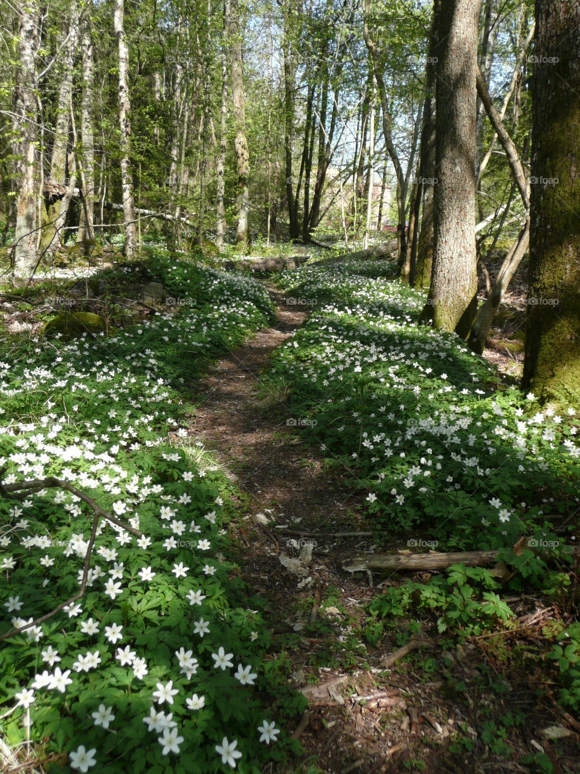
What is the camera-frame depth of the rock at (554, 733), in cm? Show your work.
Opposite edges: (543, 736), (570, 730)
Real size parallel to the image plane ≈ 14.7 cm
Size in pixels = √((570 - 543)² + (736 - 730)²) = 28 px
Focal length ≈ 430 px
Distance = focal length × real size / size in pixels = 430 × 14.7 / 28 = 225.8 cm
